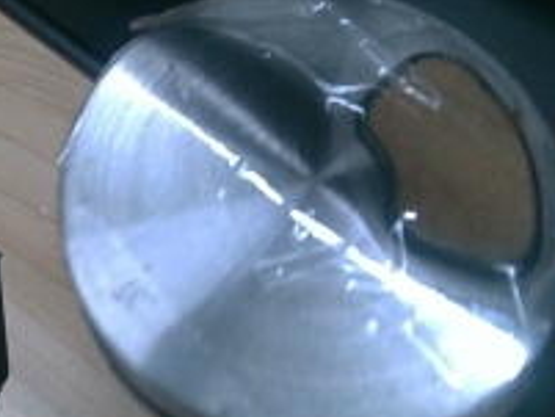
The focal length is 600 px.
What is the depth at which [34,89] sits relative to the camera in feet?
0.647

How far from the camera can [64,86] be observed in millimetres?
199

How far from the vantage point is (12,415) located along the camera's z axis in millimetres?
156

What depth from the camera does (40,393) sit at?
16.0 centimetres

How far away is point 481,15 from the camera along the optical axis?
22.7 cm

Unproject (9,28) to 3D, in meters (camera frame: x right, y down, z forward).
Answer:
(-0.096, -0.065, 0.205)

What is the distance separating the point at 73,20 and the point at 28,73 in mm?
24

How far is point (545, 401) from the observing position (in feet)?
0.292

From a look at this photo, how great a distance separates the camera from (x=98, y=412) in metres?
0.161

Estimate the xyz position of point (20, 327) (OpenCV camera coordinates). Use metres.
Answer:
(-0.076, 0.035, 0.166)

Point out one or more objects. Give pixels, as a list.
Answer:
- brushed metal lid (318,238)

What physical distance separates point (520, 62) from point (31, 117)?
0.542ft

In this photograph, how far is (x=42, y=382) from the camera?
6.35 inches
